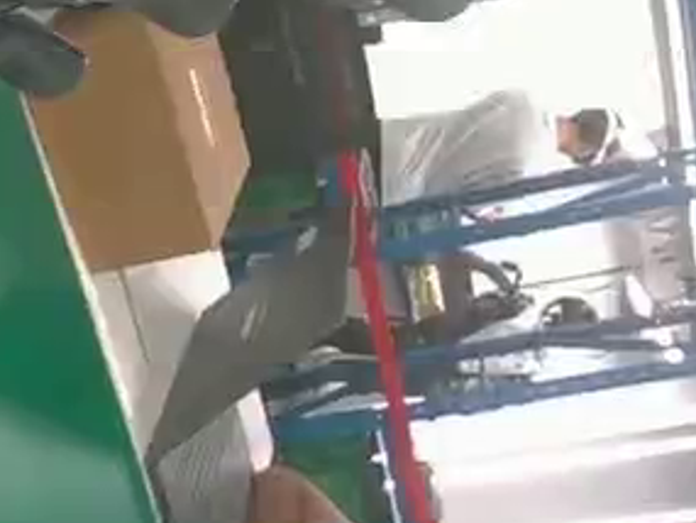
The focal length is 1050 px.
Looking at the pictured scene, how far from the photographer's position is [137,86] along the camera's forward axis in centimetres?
82.6

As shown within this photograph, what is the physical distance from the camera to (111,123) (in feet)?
2.73

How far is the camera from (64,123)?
2.724 feet

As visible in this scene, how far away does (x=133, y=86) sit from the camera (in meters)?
0.82

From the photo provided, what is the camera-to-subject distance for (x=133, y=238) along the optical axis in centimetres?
86.4

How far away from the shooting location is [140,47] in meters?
0.82
